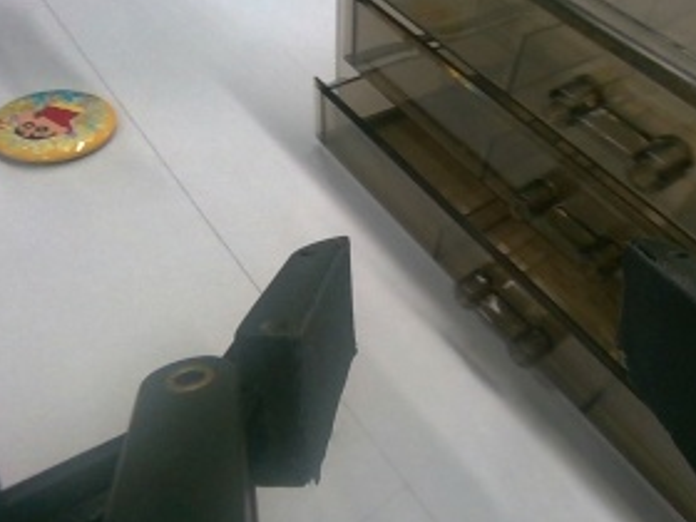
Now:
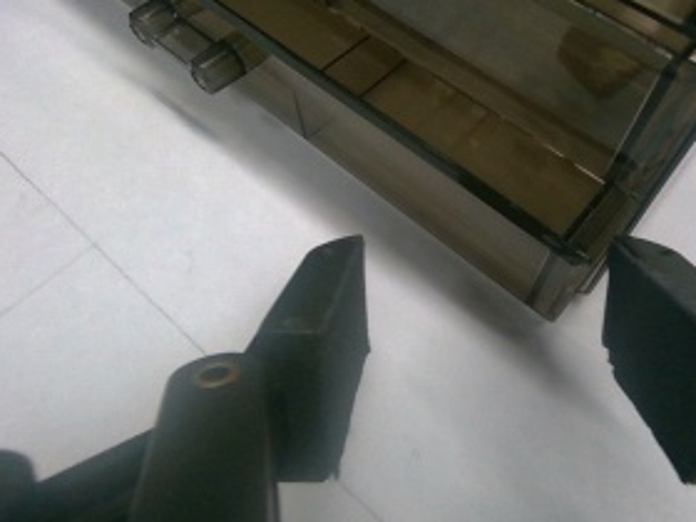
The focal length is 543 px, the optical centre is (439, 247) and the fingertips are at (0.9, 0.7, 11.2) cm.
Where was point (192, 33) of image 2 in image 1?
[513, 315]
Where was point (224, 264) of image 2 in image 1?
out of view
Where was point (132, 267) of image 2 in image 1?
[441, 515]
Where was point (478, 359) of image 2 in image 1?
out of view
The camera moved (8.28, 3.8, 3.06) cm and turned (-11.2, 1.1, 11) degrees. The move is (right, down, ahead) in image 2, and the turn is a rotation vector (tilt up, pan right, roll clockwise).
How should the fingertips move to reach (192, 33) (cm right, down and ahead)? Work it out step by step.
In image 1: (513, 315)
Lens distortion: small
Without the rotation = (513, 315) rotated by (11.2, -1.1, -11) degrees = (504, 195)
Shift in x = 504 - 192 = 312 px
Pixels from centre = 504 - 439 = 65 px
Depth = (focal length × move right - pixels from centre × move ahead) / shift = (543 × 8.28 - 65 × 3.06) / 312 = (4496.04 - 198.9) / 312 = 4297.14 / 312 = 13.8 cm
Right of the camera = (x - centre x) × depth / focal length = (192 - 439) × 13.8 / 543 = -6.3 cm
Down from the camera = (y - centre y) × depth / focal length = (33 - 247) × 13.8 / 543 = -5.4 cm
Offset = (right, down, depth) - fingertips = (-6.3, -5.4, 13.8) - (0.9, 0.7, 11.2) = (-7.2, -6.1, 2.6) cm
Between the fingers? no
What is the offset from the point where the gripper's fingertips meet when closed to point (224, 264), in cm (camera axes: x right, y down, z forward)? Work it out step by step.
In image 1: out of view, so can't triangulate
Depth by eye ≈ 13.1 cm
Right of the camera = (x - centre x) × depth / focal length = (224 - 439) × 13.1 / 543 = -5.2 cm
Down from the camera = (y - centre y) × depth / focal length = (264 - 247) × 13.1 / 543 = 0.4 cm
Offset = (right, down, depth) - fingertips = (-5.2, 0.4, 13.1) - (0.9, 0.7, 11.2) = (-6.1, -0.3, 1.9) cm
Between the fingers? no
